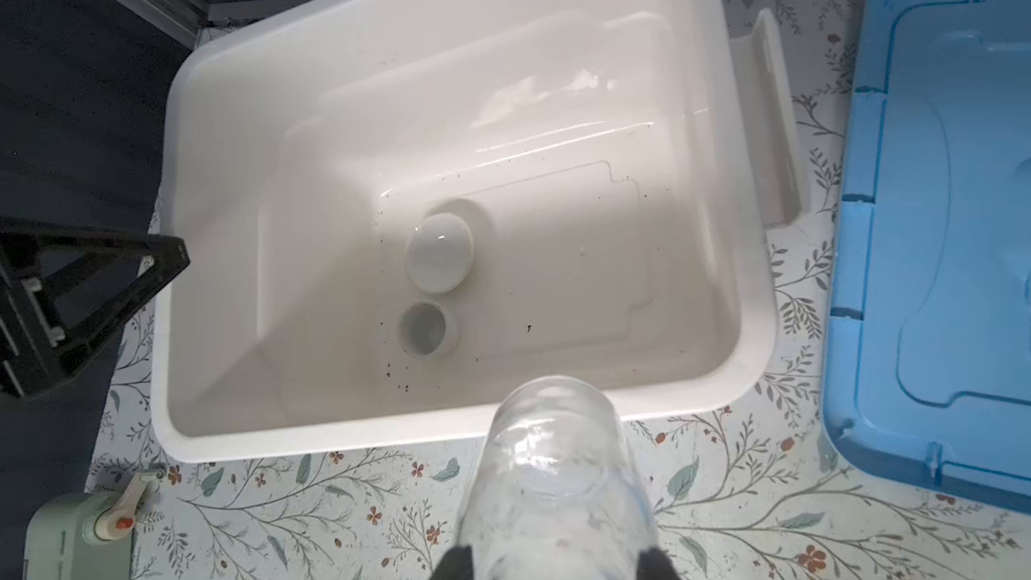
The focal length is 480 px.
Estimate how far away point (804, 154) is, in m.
0.348
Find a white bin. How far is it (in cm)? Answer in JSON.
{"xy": [508, 83], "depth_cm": 32.1}
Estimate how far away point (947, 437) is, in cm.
29.4
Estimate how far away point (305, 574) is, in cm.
41.6
